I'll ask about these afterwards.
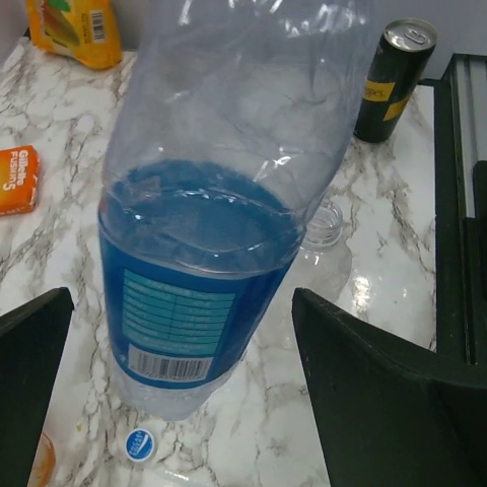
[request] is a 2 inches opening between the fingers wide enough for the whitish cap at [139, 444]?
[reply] Yes.
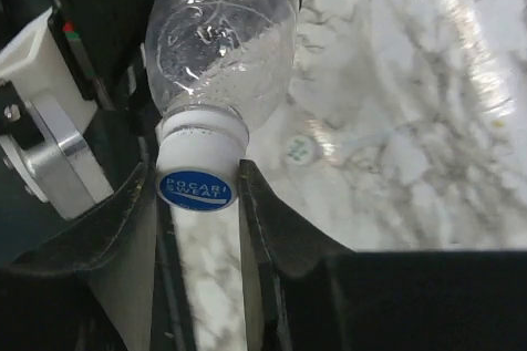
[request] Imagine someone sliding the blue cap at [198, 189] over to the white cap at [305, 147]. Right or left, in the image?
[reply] Right.
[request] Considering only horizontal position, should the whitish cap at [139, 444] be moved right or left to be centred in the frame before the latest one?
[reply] Right.
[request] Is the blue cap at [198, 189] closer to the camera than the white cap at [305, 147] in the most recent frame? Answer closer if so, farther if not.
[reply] Closer.
